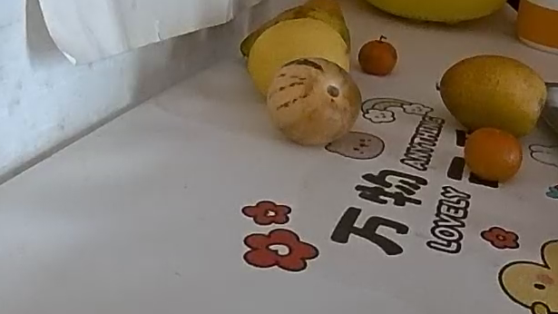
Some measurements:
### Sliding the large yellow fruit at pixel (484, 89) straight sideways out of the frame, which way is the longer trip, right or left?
left

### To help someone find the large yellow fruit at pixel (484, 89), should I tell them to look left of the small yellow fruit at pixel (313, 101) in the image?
no

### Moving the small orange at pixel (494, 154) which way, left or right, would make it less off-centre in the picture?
left

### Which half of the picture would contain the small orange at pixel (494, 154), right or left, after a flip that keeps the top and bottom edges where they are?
left

